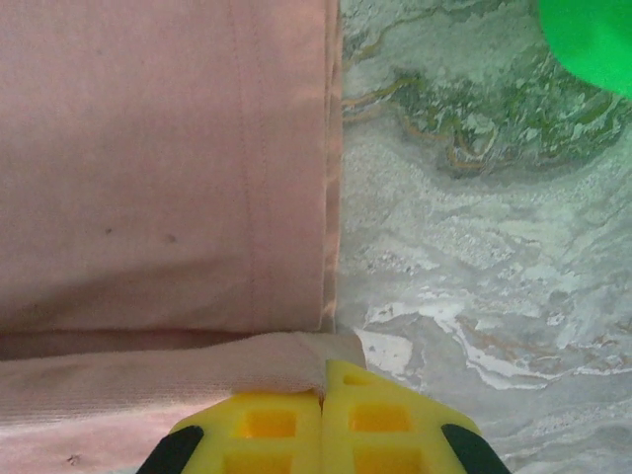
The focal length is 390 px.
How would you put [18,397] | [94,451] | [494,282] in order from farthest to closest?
1. [494,282]
2. [94,451]
3. [18,397]

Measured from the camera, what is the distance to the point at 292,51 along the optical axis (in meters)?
0.12

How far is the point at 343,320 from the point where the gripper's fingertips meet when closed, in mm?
74

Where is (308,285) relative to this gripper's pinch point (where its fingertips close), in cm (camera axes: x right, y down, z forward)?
(-0.4, -1.6, 5.8)

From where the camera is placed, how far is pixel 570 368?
8.16 inches

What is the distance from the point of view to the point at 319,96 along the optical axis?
0.12 meters

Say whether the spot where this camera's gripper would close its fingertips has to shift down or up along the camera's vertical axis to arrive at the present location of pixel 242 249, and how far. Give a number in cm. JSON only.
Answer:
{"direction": "up", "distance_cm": 3.1}

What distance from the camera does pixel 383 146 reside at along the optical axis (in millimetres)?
138

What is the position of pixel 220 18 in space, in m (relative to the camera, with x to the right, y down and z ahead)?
(-0.029, -0.065, 0.113)

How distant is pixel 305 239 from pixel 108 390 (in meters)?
0.08

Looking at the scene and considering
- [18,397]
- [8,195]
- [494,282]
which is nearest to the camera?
[18,397]

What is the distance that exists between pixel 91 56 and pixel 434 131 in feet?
0.37

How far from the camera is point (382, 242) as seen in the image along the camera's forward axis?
0.507 ft

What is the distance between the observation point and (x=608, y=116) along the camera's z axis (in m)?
0.15

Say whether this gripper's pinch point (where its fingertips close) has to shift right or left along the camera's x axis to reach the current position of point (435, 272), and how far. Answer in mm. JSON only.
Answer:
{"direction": "right", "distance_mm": 50}

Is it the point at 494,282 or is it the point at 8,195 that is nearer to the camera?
the point at 8,195

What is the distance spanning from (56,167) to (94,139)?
0.01 m

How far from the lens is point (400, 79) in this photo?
13.0 centimetres

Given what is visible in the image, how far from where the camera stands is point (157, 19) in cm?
11.0

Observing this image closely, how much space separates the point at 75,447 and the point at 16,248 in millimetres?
76

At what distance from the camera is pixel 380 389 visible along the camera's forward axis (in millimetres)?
76

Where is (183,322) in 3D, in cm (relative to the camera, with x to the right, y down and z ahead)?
(-5.2, 3.3, 14.9)

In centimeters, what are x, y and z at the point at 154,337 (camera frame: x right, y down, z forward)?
(-6.3, 3.9, 14.9)

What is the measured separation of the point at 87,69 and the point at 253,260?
0.259 feet

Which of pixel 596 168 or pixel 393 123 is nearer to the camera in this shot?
pixel 393 123

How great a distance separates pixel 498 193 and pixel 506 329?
0.07m

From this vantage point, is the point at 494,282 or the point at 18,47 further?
the point at 494,282
